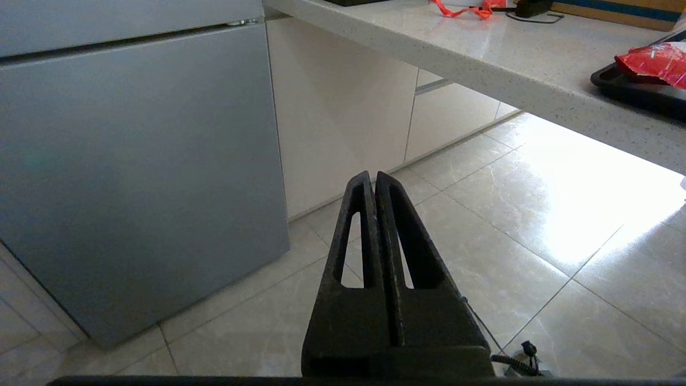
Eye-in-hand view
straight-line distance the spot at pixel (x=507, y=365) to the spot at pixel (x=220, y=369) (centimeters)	76.9
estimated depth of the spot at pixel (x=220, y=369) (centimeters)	89.4
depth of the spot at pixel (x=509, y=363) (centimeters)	91.9
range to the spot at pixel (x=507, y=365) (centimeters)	92.7
